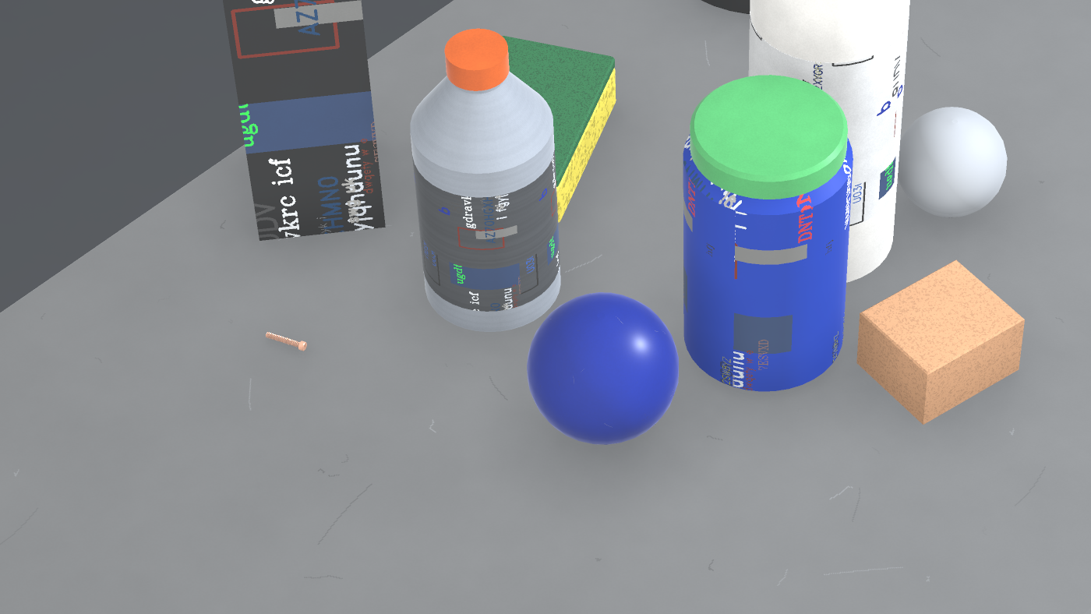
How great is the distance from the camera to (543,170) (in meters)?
1.387

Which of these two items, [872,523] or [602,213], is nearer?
[872,523]

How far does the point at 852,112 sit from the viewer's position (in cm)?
137.5

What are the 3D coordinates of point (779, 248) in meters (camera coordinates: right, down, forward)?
(0.109, -0.027, 1.331)

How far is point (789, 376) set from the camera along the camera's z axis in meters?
1.396

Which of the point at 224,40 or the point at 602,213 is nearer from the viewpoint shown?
the point at 602,213

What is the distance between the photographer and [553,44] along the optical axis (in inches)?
62.82

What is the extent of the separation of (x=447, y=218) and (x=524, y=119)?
0.064m

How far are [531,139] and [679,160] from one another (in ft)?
0.567

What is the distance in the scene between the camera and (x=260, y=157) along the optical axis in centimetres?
145.3

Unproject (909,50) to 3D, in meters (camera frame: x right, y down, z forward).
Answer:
(0.201, -0.141, 1.582)

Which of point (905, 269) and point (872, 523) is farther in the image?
point (905, 269)

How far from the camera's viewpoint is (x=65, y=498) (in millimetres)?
1379

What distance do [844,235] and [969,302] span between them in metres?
0.082

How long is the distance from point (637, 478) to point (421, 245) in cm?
16.7

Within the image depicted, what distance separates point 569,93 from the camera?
1518 mm

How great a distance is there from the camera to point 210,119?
265.1cm
